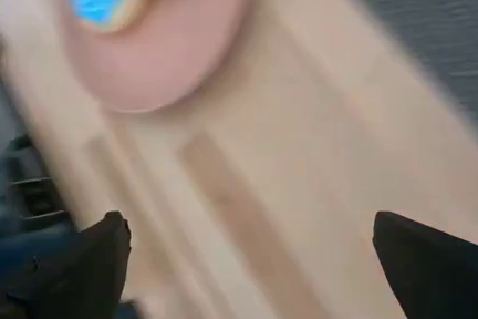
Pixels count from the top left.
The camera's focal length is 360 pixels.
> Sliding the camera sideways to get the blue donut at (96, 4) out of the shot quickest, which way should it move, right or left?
right
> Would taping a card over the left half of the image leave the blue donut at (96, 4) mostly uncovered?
no
